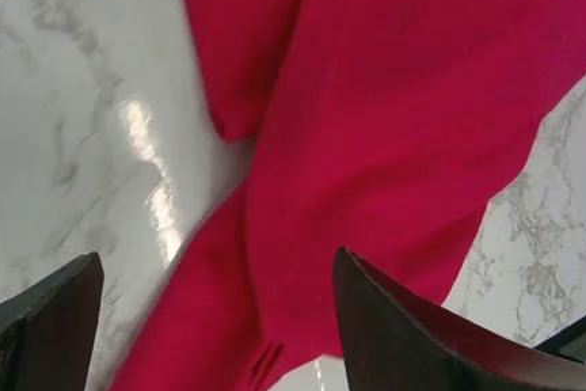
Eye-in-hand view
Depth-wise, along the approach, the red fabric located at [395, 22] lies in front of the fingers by 0.099 m.
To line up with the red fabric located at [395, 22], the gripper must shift right.
